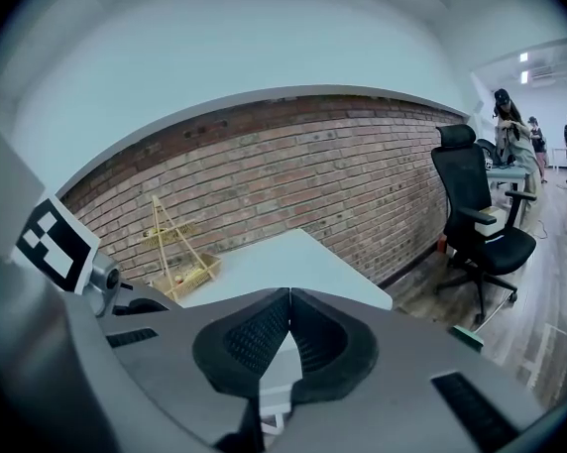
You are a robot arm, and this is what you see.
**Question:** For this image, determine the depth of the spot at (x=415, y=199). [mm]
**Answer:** 954 millimetres.

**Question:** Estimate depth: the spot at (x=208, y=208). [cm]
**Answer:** 70.0 centimetres.

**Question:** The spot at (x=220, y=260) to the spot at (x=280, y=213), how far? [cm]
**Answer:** 37.9 centimetres.

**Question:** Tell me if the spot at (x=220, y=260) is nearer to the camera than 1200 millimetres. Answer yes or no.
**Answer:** Yes.

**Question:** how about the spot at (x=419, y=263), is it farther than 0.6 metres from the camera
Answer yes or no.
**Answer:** Yes.

